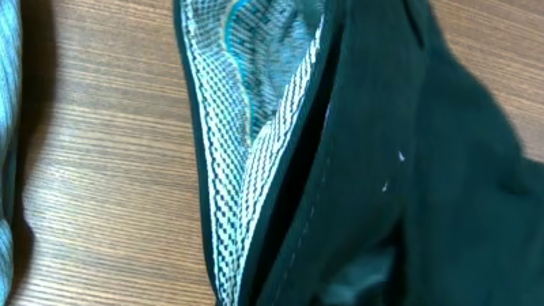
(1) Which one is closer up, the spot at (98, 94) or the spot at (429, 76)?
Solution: The spot at (98, 94).
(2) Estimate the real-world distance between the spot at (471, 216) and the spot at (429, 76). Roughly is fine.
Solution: 4 inches.
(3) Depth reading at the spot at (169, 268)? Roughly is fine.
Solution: 10 inches.
